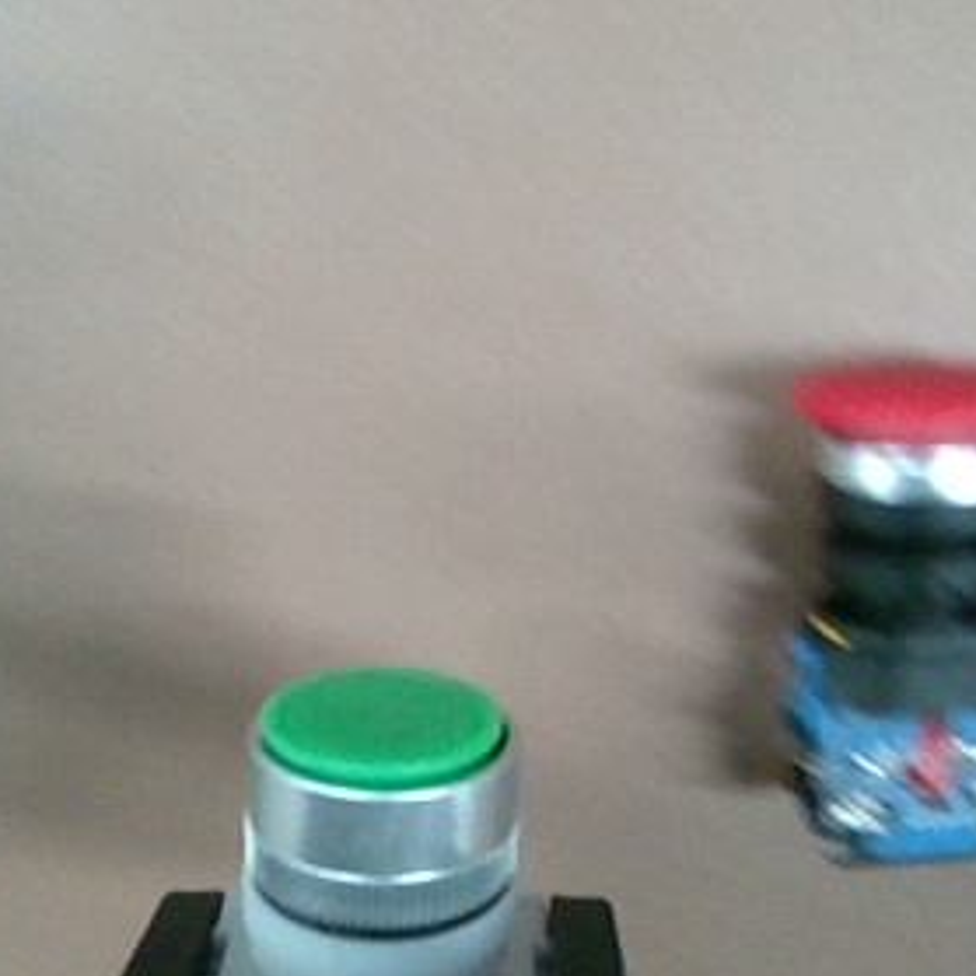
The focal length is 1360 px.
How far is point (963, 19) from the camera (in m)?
0.212
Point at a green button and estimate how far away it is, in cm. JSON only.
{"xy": [376, 729], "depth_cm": 13.3}
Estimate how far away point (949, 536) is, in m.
0.200
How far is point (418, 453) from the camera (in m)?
0.224
